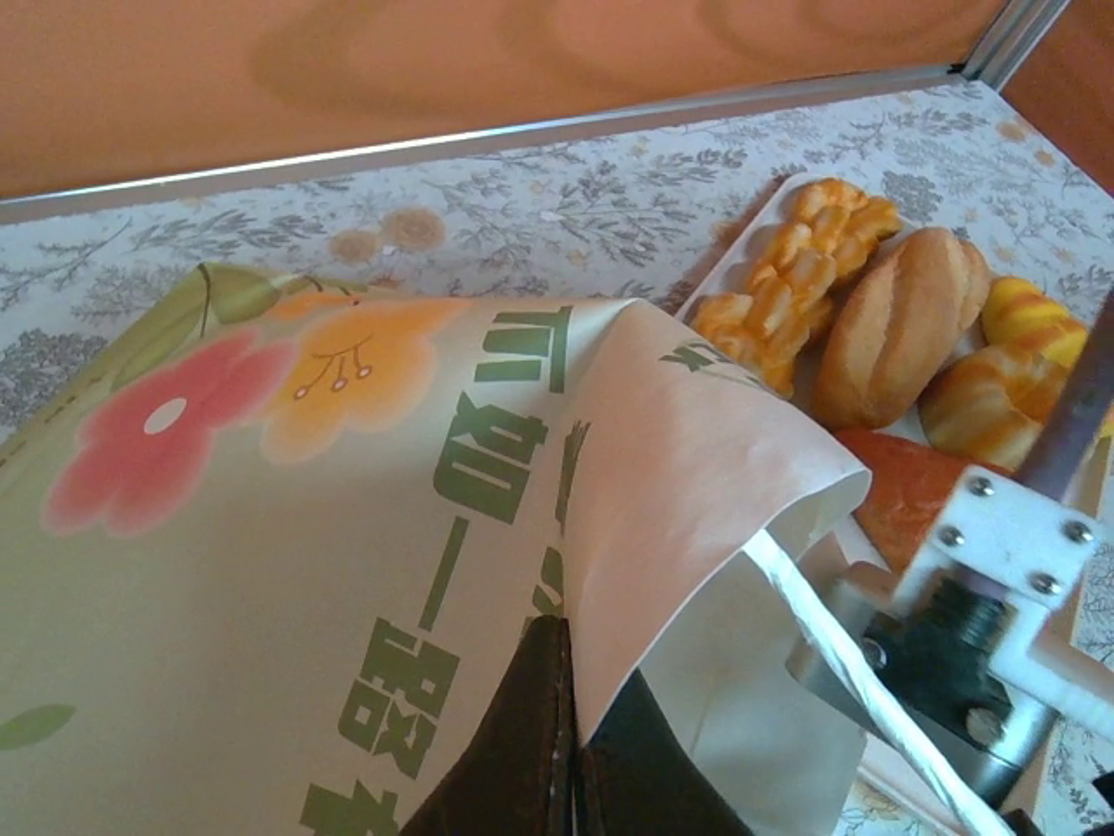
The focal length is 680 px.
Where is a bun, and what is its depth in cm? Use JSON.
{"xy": [902, 321], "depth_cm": 39.5}
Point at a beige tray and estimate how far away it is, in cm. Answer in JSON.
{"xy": [883, 770], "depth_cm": 30.7}
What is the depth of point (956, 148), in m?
0.597
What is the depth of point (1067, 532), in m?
0.103
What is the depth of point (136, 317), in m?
0.368
